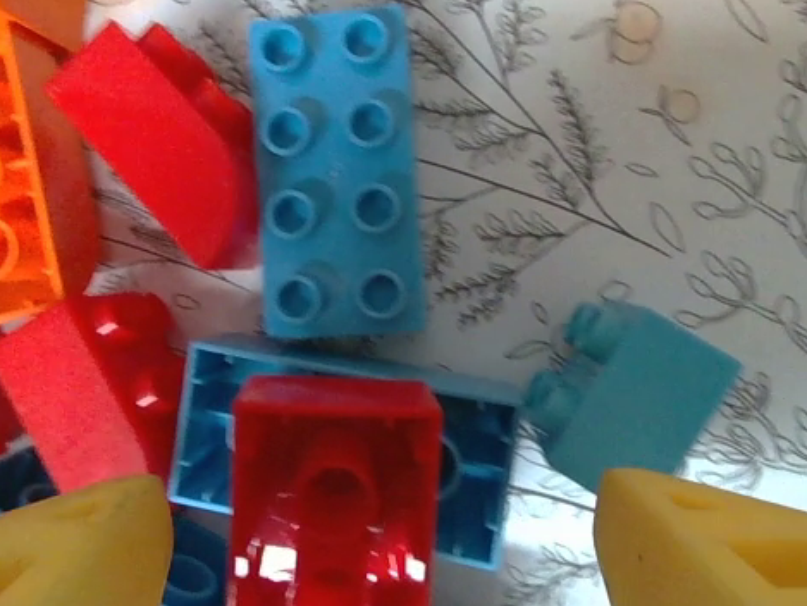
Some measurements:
If this photo were flipped horizontally, left to right, would the blue brick near <482, 438> be on the right or left side of the red brick near <332, 515>?
Answer:
left
Which way, right or left in the camera's view, would the blue brick near <482, 438> move if kicked on the side turned away from the red brick near <332, 515>?
Answer:
left
